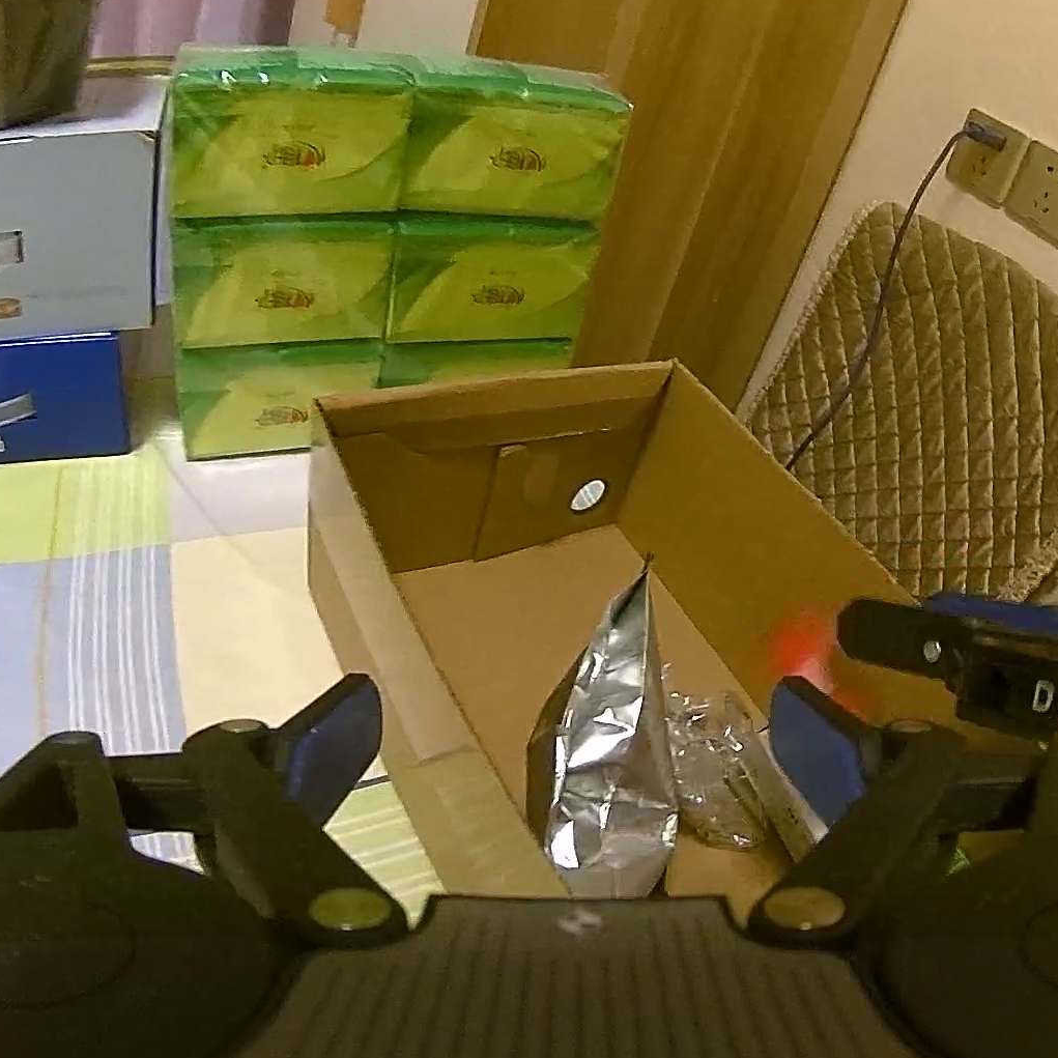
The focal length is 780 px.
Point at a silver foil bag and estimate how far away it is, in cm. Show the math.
Position in the image: (598, 756)
Edges: (530, 745), (665, 730)
Apparent size = sqrt((665 - 530)^2 + (745 - 730)^2) = 136 px
True size: about 5.2 cm
Depth = focal length * true size / apparent size = 780 * 5.2 / 136 = 29.8 cm
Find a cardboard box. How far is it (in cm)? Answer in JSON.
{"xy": [23, 233], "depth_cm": 32.4}
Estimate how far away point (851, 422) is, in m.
0.833
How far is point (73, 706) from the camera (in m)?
0.314
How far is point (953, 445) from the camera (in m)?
0.727
